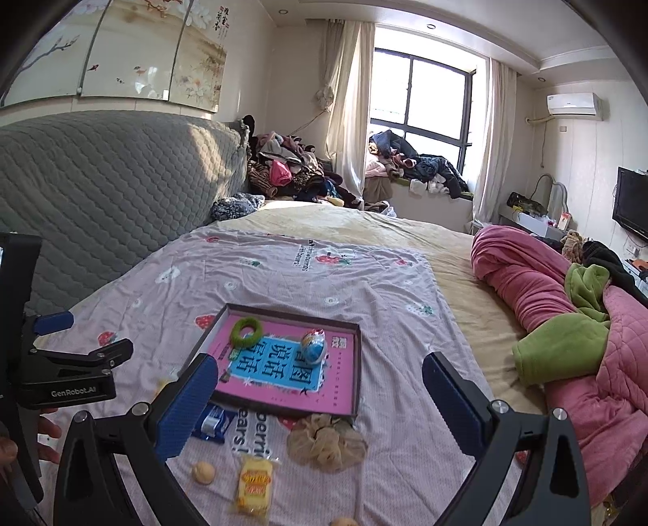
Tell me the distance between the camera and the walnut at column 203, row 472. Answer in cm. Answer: 22.1 centimeters
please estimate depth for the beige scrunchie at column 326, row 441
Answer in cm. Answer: 27.2 centimeters
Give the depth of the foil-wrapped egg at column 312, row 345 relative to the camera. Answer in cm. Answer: 43.0 centimeters
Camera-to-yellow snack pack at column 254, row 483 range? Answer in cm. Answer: 21.8 centimeters
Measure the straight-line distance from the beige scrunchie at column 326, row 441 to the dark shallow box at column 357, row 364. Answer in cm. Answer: 18.9 centimeters
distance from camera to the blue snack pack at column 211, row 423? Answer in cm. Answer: 29.3 centimeters
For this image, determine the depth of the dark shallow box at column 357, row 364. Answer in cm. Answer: 44.3 centimeters
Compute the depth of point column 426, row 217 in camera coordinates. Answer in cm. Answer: 265.6 centimeters
